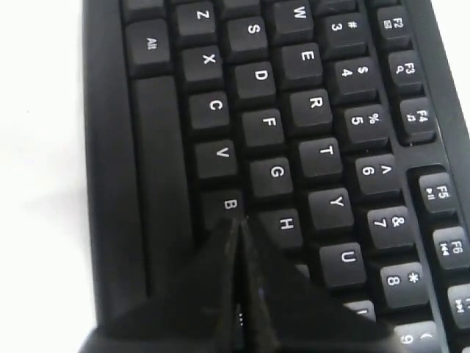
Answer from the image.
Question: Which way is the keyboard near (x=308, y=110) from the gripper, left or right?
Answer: right

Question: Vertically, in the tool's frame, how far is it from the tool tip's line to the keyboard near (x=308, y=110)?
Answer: up 44 mm

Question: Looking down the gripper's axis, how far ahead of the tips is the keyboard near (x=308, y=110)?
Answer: 33 mm

